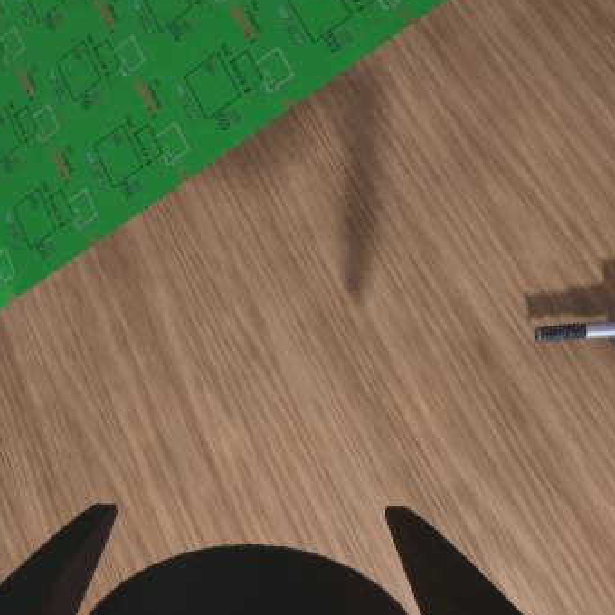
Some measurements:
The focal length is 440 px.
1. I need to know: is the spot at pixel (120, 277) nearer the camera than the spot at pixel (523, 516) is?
no
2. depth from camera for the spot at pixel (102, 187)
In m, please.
1.294
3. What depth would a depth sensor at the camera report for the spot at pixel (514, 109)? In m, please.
0.260
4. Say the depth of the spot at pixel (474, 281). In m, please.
0.243
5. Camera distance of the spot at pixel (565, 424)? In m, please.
0.219
